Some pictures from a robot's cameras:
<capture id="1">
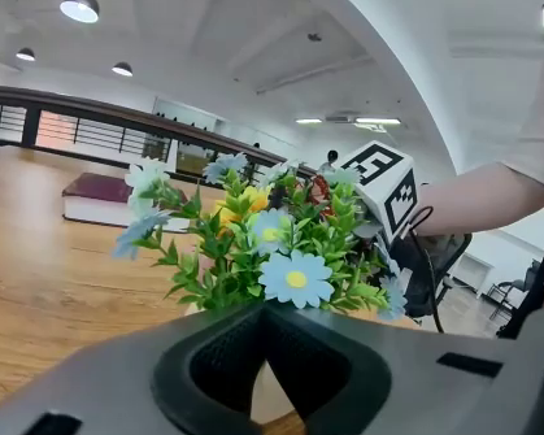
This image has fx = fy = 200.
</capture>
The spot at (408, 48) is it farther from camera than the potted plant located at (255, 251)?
yes
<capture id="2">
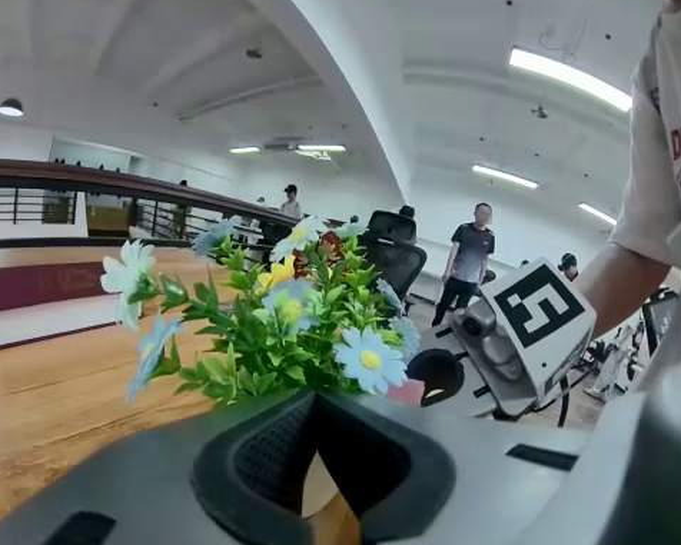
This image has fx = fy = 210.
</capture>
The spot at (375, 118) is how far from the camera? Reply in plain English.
Estimated at 1.93 metres.
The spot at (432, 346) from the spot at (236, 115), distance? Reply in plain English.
Approximately 5.62 metres.
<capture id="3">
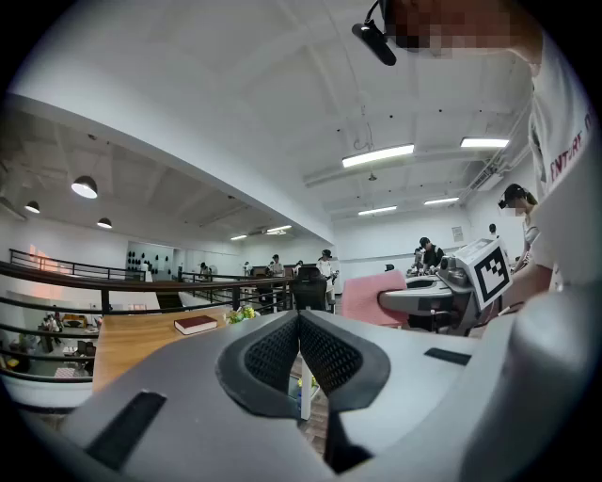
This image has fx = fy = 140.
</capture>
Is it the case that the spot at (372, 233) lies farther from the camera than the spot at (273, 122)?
yes
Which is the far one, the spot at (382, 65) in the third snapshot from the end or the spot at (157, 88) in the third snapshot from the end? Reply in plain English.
That's the spot at (157, 88) in the third snapshot from the end.
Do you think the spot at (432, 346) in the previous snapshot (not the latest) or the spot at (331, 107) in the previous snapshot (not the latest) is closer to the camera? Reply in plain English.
The spot at (432, 346) in the previous snapshot (not the latest), I think.
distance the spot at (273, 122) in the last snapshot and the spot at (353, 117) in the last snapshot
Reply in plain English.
Roughly 1.42 metres in a straight line.
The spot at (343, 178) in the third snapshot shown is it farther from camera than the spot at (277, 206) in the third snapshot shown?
yes
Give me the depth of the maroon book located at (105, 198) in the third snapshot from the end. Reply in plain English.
I'd say 0.25 metres.
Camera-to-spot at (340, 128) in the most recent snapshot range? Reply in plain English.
2.19 metres from the camera.
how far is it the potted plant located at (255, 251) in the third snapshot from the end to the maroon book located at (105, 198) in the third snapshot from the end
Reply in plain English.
Looks like 0.29 metres.
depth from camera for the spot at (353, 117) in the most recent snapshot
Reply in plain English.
About 1.93 metres.
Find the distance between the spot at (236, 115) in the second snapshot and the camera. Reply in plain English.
I'd say 3.86 metres.
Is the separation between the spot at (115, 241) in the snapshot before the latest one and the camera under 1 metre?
yes
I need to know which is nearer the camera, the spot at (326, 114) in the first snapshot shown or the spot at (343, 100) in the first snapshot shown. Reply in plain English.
Going with the spot at (343, 100) in the first snapshot shown.
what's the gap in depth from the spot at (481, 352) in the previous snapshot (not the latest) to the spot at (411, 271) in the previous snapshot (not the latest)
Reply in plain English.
Depth difference is 1.14 metres.
